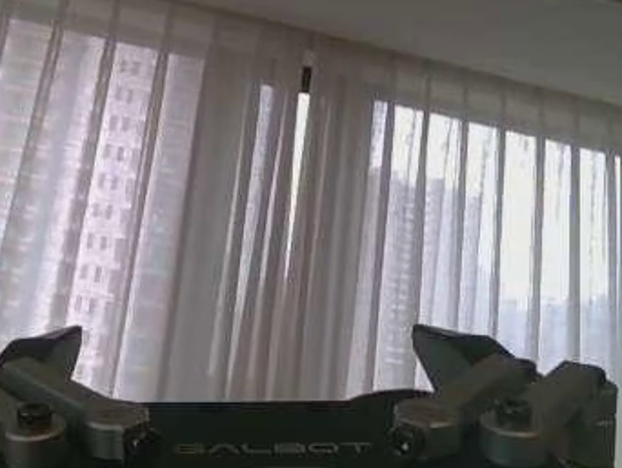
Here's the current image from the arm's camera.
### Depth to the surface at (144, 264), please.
Depth: 2.374 m.

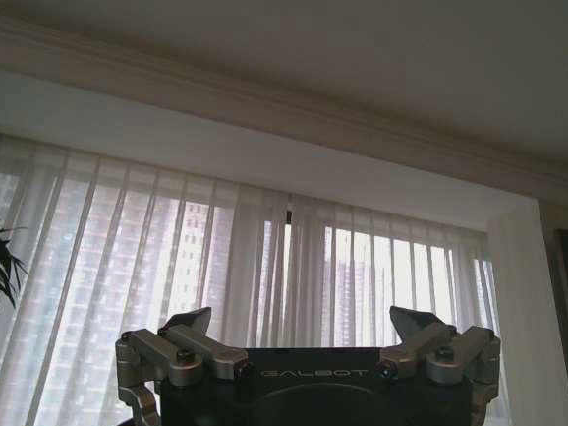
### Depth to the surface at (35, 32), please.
Depth: 1.638 m.

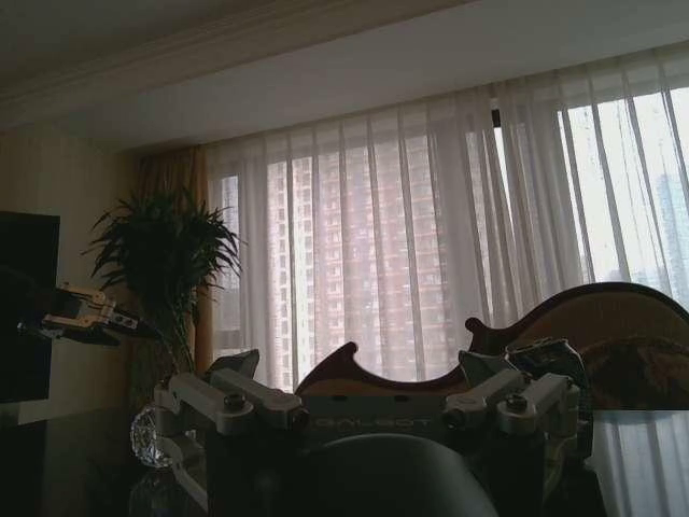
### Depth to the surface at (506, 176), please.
Depth: 2.360 m.

